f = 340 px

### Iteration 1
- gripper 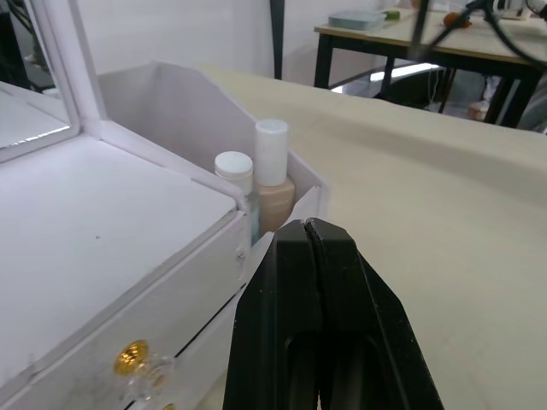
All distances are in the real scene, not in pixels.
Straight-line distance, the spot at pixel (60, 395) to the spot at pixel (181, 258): six centimetres.

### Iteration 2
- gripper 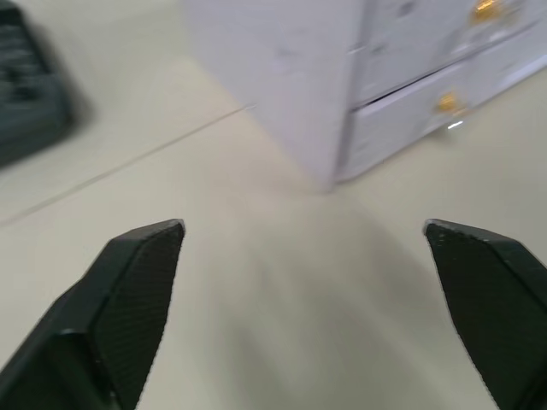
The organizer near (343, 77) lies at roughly fourteen centimetres from the camera.
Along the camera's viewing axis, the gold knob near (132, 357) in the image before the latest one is thirteen centimetres out.
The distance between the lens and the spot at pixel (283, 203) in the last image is twenty centimetres.
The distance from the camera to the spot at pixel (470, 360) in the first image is twenty-three centimetres.
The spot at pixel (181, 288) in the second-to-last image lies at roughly fourteen centimetres from the camera.
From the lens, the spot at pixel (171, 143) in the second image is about twenty-four centimetres away.
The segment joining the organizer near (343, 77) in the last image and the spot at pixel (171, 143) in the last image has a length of fourteen centimetres.
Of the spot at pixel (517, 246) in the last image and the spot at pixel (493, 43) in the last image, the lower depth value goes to the spot at pixel (517, 246) in the last image.
